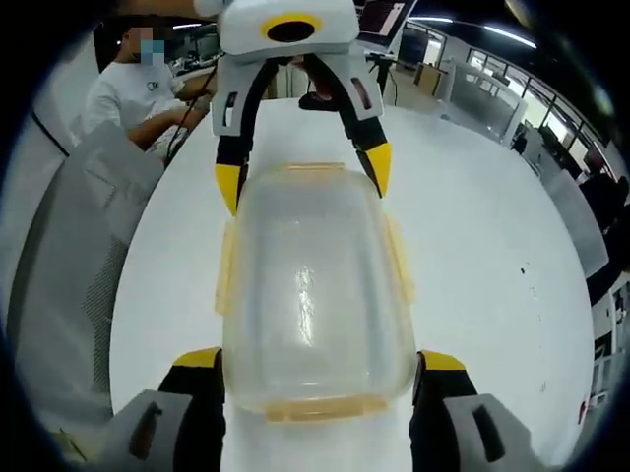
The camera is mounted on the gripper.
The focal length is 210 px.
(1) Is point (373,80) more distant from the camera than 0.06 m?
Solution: yes
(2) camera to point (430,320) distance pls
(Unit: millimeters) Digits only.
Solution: 175
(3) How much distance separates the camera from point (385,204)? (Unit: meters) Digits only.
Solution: 0.246
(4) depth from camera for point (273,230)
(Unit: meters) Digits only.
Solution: 0.185
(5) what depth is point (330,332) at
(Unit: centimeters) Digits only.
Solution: 13.9
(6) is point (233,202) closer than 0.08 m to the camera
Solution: no
